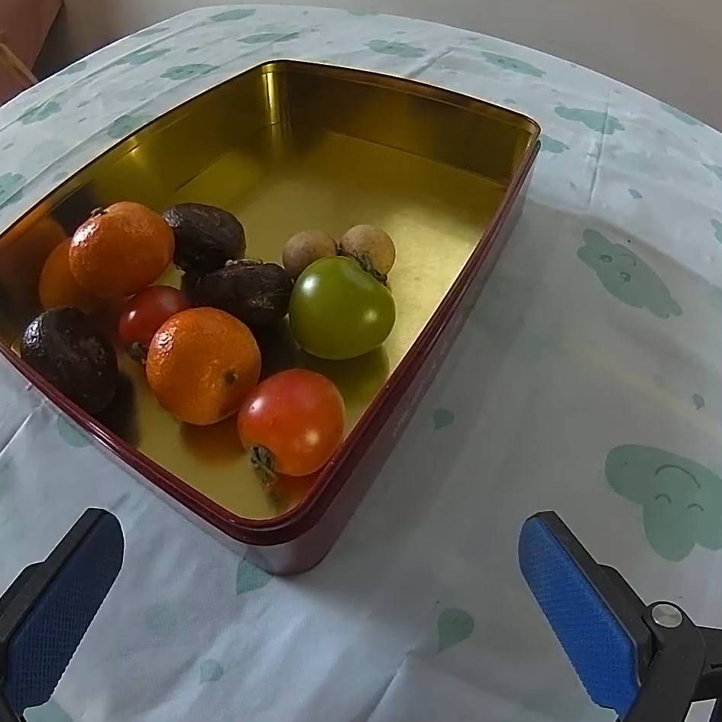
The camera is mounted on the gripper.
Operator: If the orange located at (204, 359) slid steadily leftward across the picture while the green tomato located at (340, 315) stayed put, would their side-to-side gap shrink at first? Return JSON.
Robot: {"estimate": "no"}
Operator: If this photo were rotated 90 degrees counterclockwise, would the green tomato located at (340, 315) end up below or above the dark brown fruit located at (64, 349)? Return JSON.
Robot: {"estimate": "above"}
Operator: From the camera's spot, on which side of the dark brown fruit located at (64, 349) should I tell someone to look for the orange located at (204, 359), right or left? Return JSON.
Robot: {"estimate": "right"}
